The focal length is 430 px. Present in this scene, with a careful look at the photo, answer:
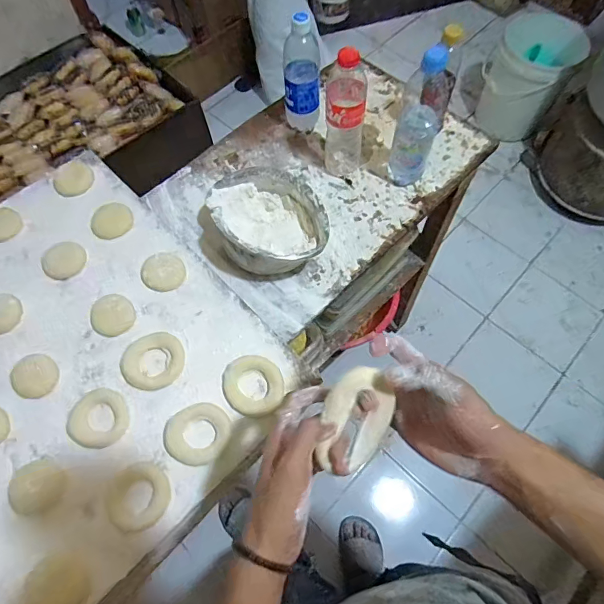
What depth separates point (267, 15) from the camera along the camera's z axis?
1.79 m

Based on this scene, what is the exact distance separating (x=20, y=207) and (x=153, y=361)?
369mm

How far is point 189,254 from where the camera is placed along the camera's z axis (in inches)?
26.11

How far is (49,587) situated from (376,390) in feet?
1.43

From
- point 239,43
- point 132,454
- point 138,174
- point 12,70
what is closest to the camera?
point 132,454

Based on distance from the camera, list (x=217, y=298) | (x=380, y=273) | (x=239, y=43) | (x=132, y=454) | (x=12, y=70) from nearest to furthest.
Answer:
(x=132, y=454) < (x=217, y=298) < (x=380, y=273) < (x=12, y=70) < (x=239, y=43)

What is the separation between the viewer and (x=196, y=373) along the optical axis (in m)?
0.59

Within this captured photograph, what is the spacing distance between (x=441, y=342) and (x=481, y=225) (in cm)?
55.7

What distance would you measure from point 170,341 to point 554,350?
1.57m

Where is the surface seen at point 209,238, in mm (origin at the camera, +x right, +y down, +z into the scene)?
(-164, -113, 764)

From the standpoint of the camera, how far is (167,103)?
4.245 ft

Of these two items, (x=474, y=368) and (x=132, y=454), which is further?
(x=474, y=368)

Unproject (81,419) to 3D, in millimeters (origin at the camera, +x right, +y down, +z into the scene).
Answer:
(-290, 154, 563)

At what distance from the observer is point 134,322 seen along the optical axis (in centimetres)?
61.5

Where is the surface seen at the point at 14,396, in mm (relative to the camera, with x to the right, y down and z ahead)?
(-385, 127, 574)

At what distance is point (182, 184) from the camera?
0.82 meters

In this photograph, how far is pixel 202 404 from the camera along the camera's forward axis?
0.56 m

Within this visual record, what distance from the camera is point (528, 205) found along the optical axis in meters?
1.84

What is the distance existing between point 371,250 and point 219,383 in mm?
346

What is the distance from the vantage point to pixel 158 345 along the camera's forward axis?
0.60 meters

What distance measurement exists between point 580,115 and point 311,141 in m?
1.47

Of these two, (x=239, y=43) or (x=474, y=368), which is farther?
(x=239, y=43)

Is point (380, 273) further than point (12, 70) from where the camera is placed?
No
